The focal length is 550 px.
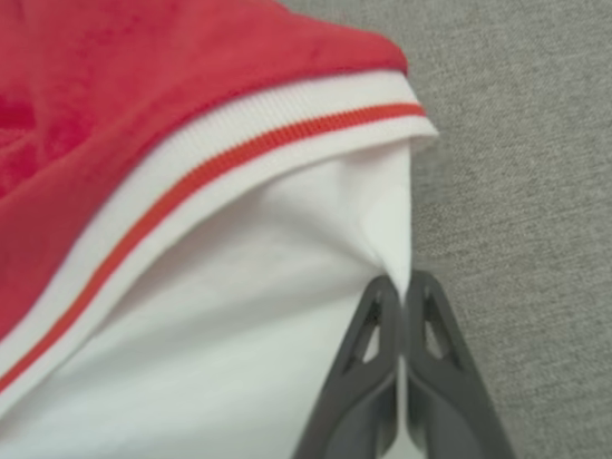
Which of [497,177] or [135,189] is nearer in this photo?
[135,189]

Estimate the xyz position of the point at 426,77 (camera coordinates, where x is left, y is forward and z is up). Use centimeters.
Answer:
(-3.6, 16.3, 4.6)

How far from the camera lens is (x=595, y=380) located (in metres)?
0.117

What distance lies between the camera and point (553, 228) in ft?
0.437

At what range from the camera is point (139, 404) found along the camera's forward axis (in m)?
0.129

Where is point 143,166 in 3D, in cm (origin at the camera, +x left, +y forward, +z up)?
(3.2, 11.6, 1.3)

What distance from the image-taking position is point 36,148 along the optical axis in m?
0.142

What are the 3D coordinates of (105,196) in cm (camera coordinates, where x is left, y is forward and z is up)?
(4.1, 12.0, 0.7)

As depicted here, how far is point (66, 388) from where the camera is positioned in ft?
0.441

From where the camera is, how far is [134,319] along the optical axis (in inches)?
4.97

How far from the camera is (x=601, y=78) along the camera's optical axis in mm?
149

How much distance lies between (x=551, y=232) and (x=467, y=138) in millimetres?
36

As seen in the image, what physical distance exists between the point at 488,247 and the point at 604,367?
3.9cm

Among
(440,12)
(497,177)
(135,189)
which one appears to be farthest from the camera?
(440,12)

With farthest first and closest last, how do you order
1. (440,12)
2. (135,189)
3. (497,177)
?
(440,12) → (497,177) → (135,189)

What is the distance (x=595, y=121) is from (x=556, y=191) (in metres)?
0.025

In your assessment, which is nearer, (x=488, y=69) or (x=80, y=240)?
(x=80, y=240)

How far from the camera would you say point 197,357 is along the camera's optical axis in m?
0.125

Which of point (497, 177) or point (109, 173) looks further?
point (497, 177)

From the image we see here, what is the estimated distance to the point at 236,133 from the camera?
0.110m

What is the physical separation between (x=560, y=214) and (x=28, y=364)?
0.133 metres

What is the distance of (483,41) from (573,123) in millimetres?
40

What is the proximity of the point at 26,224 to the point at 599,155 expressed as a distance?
141mm
